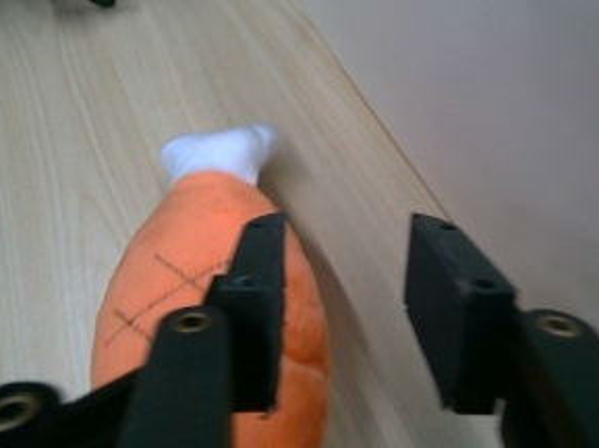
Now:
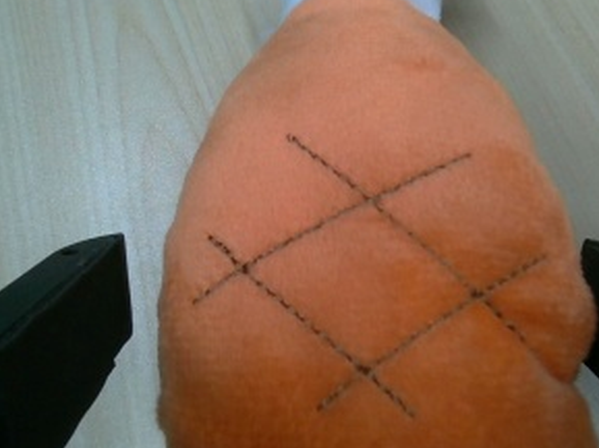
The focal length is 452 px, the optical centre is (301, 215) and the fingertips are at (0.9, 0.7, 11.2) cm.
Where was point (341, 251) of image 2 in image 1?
[175, 306]
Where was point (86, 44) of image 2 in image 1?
[59, 215]
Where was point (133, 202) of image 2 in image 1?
[87, 310]
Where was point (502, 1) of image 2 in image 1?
[314, 159]
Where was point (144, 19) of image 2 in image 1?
[96, 195]
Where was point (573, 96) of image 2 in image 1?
[357, 210]
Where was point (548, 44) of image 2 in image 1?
[342, 181]
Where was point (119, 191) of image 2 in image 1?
[78, 305]
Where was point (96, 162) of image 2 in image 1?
[64, 288]
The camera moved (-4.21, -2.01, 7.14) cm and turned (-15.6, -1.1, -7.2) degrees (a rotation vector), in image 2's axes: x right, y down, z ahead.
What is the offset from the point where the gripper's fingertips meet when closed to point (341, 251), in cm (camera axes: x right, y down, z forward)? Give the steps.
Match in image 1: (175, 306)
Lens distortion: small
Without the rotation = (175, 306) rotated by (15.6, 1.1, 7.2) degrees = (183, 166)
Shift in x = 183 − 341 = -158 px
Pixels from centre = 183 − 301 = -118 px
Depth = (focal length × move right − pixels from centre × move ahead) ÷ shift = (452 × (-4.21) − (-118) × 7.14) ÷ (-158) = (-1902.92 − (-842.52)) ÷ (-158) = -1060.4 ÷ (-158) = 6.7 cm
Right of the camera = (x − centre x) × depth ÷ focal length = (341 − 301) × 6.7 ÷ 452 = 0.6 cm
Down from the camera = (y − centre y) × depth ÷ focal length = (251 − 215) × 6.7 ÷ 452 = 0.5 cm
From the fingertips = (right, down, depth) − fingertips = (0.6, 0.5, 6.7) − (0.9, 0.7, 11.2) = (-0.3, -0.2, -4.5) cm
Between the fingers? maybe
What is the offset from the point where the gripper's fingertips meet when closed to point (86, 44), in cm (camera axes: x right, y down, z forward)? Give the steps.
Match in image 1: (59, 215)
Lens distortion: small
Without the rotation = (59, 215) rotated by (15.6, 1.1, 7.2) degrees = (69, 58)
Shift in x = 69 − 86 = -17 px
Pixels from centre = 69 − 301 = -232 px
Depth = (focal length × move right − pixels from centre × move ahead) ÷ shift = (452 × (-4.21) − (-232) × 7.14) ÷ (-17) = (-1902.92 − (-1656.48)) ÷ (-17) = -246.44 ÷ (-17) = 14.5 cm
Right of the camera = (x − centre x) × depth ÷ focal length = (86 − 301) × 14.5 ÷ 452 = -6.9 cm
Down from the camera = (y − centre y) × depth ÷ focal length = (44 − 215) × 14.5 ÷ 452 = -5.5 cm
From the fingertips = (right, down, depth) − fingertips = (-6.9, -5.5, 14.5) − (0.9, 0.7, 11.2) = (-7.8, -6.2, 3.3) cm
Between the fingers? no
